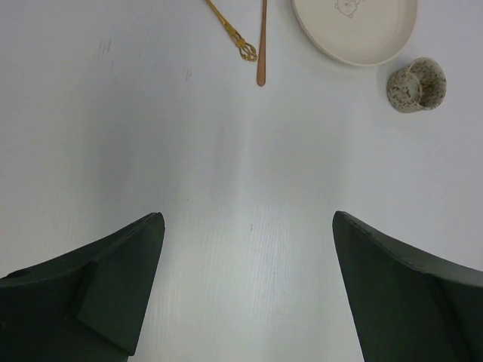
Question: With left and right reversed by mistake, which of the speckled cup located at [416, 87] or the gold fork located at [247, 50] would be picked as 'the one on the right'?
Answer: the gold fork

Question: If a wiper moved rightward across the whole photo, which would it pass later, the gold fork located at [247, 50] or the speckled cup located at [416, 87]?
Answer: the speckled cup

